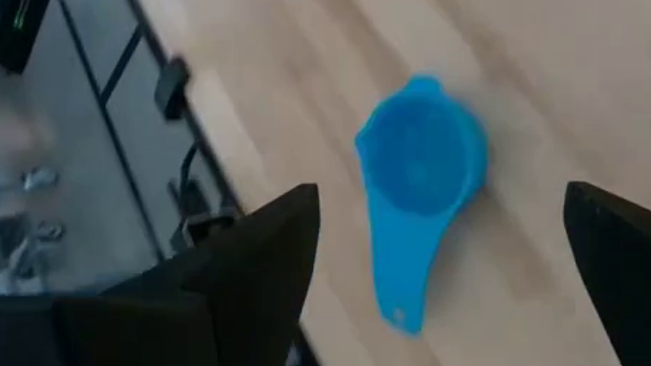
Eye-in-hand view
Right now, the light blue cup is 13.7 cm from the gripper tips.
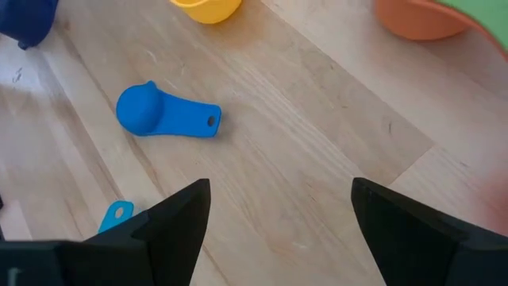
Right now, the dark blue measuring cup is 42.9 cm from the gripper tips.
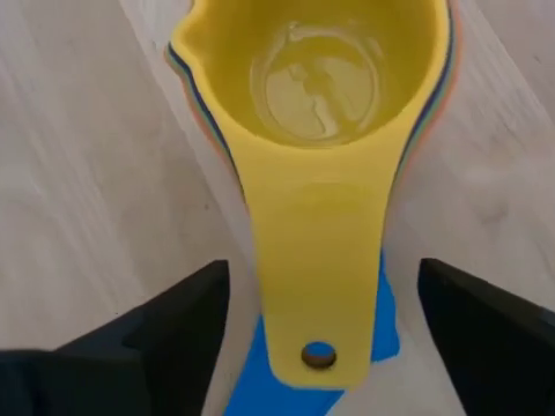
Right now, the yellow cup is 6.3 cm from the gripper tips.
